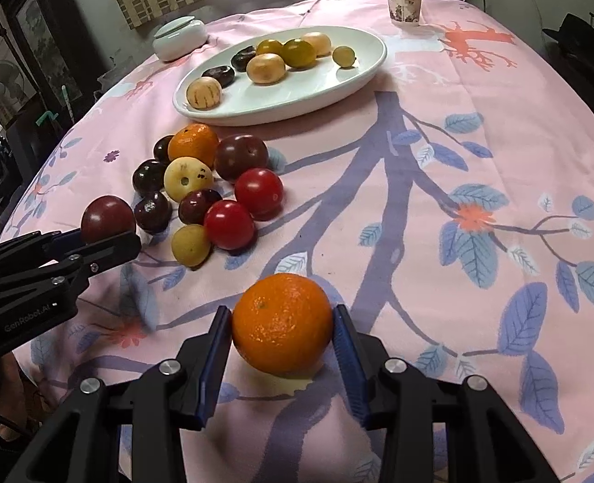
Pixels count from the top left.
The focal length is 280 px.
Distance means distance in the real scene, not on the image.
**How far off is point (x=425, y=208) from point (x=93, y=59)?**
1949 millimeters

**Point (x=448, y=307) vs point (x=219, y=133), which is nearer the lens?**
Point (x=448, y=307)

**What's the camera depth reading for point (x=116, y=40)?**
1082 millimeters

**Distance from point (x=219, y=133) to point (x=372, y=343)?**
248 millimeters

